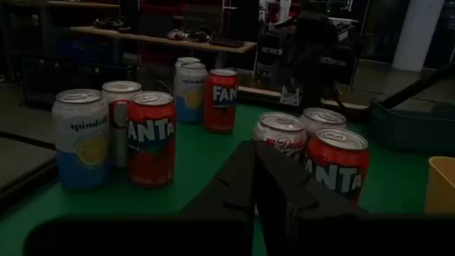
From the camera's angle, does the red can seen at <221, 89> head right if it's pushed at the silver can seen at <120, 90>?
No

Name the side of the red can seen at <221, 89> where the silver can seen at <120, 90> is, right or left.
Left

